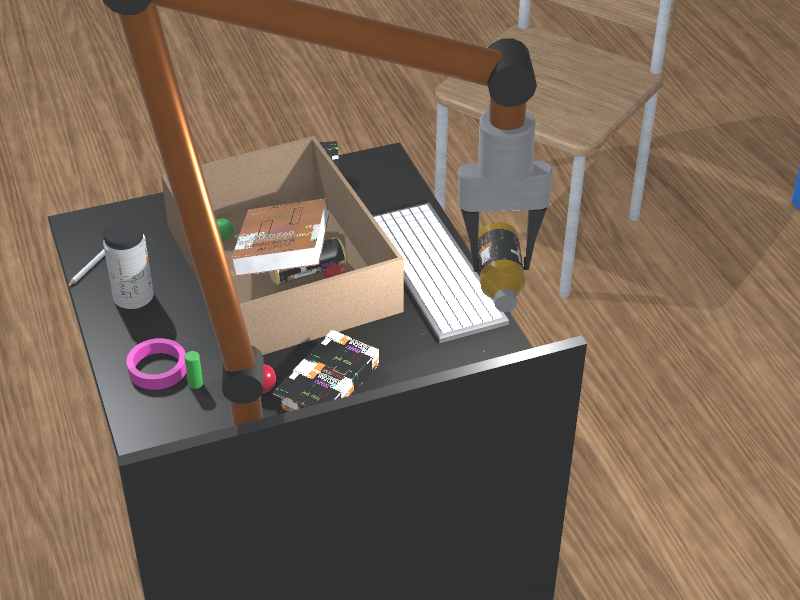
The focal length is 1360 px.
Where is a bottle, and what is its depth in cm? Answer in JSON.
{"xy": [500, 265], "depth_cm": 185.1}
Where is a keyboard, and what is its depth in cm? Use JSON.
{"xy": [439, 274], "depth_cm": 242.9}
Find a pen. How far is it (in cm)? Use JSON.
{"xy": [87, 267], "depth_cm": 245.1}
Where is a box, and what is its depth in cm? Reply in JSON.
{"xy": [327, 373], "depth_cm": 221.1}
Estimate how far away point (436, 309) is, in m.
2.359
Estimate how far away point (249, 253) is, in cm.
234.8
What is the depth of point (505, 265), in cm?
185.1
